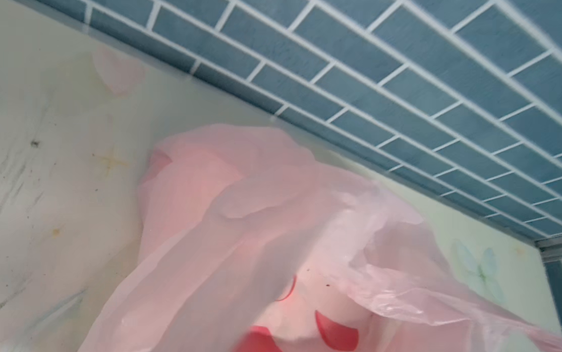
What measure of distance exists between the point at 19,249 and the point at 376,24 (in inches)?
14.11

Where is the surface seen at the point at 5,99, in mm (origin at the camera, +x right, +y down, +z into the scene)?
(-232, -60, 250)

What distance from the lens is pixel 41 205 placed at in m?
0.240

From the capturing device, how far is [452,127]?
473 millimetres

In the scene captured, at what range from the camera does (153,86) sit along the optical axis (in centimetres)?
34.0

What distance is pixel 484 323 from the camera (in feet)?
0.932

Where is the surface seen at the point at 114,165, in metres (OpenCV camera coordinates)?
(-0.153, -0.008, 0.288)

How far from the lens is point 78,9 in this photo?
328 mm

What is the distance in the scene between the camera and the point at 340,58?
1.255ft

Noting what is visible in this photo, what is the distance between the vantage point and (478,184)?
0.592 meters

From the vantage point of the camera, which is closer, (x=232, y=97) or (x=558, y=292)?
(x=232, y=97)

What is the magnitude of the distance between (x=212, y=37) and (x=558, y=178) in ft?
1.728

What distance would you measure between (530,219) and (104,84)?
0.728 meters

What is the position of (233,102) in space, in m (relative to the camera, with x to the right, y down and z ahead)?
(-0.060, -0.080, 0.402)

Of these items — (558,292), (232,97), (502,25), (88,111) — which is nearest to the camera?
(88,111)

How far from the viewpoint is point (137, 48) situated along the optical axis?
37.1 centimetres

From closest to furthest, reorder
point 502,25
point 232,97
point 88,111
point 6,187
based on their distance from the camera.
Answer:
1. point 6,187
2. point 88,111
3. point 502,25
4. point 232,97

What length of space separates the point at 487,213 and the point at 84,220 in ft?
2.197

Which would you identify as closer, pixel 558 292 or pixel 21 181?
pixel 21 181

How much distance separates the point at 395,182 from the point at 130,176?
14.96 inches

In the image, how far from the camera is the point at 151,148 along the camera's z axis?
316mm

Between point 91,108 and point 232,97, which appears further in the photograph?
point 232,97

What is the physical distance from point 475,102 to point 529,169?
0.601 ft
